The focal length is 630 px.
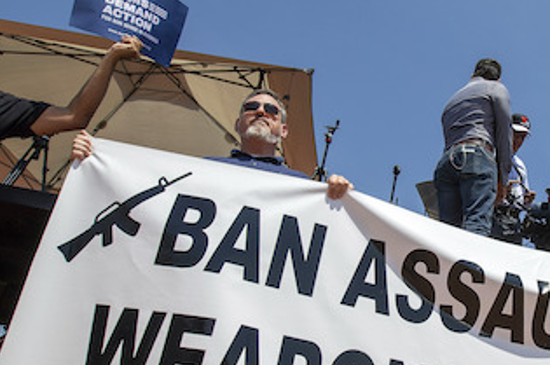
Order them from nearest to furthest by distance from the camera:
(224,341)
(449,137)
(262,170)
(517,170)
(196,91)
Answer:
(224,341) → (262,170) → (449,137) → (517,170) → (196,91)

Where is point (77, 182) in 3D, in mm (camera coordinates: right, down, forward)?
(-811, 14, 2914)

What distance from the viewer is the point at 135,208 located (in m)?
2.84

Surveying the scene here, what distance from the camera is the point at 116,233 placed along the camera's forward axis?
2.78 m

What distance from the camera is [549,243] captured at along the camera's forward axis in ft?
17.4

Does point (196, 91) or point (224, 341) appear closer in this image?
point (224, 341)

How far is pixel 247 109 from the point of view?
3.48 m

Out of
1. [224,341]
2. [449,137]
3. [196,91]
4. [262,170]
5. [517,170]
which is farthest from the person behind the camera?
[196,91]

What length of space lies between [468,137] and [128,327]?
292cm

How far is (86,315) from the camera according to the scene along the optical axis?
2.61m

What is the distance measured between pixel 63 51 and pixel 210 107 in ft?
6.04

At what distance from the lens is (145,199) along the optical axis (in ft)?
9.38

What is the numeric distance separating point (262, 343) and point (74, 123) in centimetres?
135

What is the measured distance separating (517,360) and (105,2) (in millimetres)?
3419

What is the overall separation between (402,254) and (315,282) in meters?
0.44

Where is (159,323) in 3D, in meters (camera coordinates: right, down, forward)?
(-0.44, 0.57, 2.58)

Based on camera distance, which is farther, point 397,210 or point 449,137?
point 449,137

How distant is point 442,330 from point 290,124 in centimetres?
696

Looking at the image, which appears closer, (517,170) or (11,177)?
(11,177)

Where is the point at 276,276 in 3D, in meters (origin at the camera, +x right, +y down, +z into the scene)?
(0.01, 0.41, 2.72)

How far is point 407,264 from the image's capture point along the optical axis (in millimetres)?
2826

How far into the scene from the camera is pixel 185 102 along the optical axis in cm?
908

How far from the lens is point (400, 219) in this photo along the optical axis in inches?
115
